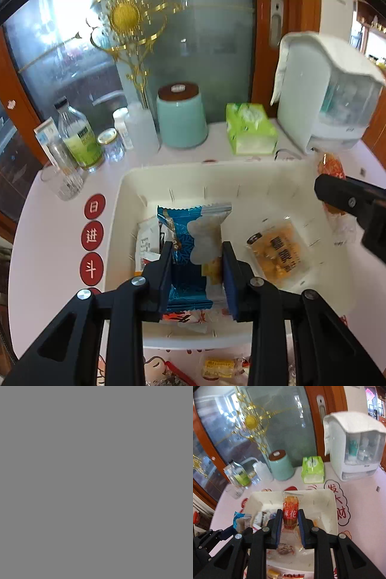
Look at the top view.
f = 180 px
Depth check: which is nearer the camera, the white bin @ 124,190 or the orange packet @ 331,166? the orange packet
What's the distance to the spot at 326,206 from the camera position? around 0.098 m
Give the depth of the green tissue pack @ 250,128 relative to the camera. around 0.349 m
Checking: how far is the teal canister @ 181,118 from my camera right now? around 0.352 m
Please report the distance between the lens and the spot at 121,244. around 0.231 m
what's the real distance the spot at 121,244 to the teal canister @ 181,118 around 0.262 m
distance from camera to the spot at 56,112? around 0.347 m
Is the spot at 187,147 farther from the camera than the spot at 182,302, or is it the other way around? the spot at 187,147
